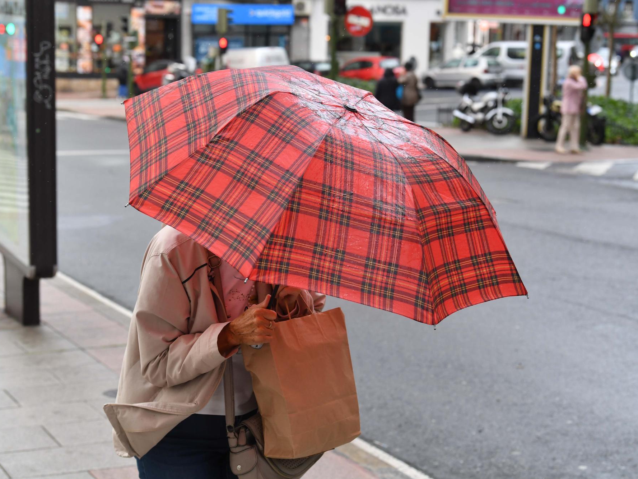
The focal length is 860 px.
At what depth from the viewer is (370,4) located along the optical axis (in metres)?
47.3

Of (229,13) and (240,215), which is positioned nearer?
(240,215)

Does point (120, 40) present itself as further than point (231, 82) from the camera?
Yes

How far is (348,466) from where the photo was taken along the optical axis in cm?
408

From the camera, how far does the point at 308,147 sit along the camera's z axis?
85.4 inches

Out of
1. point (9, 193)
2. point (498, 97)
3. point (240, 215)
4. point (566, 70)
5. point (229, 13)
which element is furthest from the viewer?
point (566, 70)

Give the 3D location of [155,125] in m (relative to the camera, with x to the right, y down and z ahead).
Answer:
(-0.43, -0.30, 2.28)

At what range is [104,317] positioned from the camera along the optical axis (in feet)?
20.7

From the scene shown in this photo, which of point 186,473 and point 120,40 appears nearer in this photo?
point 186,473

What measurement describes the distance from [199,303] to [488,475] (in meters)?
2.43

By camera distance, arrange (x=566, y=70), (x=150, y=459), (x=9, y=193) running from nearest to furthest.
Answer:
(x=150, y=459) < (x=9, y=193) < (x=566, y=70)

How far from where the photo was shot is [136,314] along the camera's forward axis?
2.32 metres

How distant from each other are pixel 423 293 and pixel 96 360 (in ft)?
11.8

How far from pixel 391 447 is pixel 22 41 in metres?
3.43

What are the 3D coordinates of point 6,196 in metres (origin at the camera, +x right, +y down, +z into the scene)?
(-2.18, -0.30, 6.02)

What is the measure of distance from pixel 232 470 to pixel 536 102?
20364 mm

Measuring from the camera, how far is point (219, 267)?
2.37 m

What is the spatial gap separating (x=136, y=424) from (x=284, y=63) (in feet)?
112

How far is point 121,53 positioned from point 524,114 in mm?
22409

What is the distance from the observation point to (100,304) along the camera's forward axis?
6.71 metres

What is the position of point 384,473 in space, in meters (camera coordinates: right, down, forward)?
(0.31, 1.12, 4.11)

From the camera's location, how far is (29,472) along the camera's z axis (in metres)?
3.79

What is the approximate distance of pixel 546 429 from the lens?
474 cm
